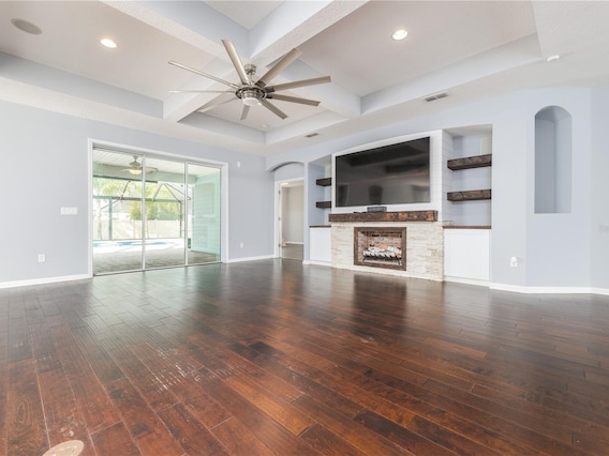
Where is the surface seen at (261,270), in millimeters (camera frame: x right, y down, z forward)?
(-918, 878, 5863)

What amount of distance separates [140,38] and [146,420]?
3925mm

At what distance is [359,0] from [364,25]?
2.70 feet

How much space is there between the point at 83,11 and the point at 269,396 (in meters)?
4.03

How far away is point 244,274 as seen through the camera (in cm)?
536

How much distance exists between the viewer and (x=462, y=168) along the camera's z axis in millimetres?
5024

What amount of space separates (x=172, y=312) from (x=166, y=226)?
3.85m

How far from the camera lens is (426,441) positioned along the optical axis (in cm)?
127

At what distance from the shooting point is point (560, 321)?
289 centimetres

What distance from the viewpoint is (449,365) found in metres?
1.95

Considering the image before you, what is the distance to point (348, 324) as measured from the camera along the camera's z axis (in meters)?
2.70

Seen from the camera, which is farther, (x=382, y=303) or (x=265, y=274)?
(x=265, y=274)

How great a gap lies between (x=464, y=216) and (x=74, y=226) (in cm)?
690

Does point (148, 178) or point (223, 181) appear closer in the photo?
point (148, 178)

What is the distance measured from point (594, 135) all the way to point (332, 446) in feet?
17.1

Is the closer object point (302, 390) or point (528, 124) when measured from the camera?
point (302, 390)

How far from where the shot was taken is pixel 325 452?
120 centimetres

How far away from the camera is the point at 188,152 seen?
635cm

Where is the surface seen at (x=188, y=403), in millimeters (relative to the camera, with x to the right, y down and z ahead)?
(-629, 943, 1502)

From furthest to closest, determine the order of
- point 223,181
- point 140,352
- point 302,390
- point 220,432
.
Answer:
point 223,181 > point 140,352 > point 302,390 > point 220,432

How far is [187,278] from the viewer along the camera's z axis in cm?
490

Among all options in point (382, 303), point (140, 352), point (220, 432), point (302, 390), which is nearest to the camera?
point (220, 432)

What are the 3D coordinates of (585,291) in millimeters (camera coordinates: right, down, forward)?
(3837, 871, 4038)
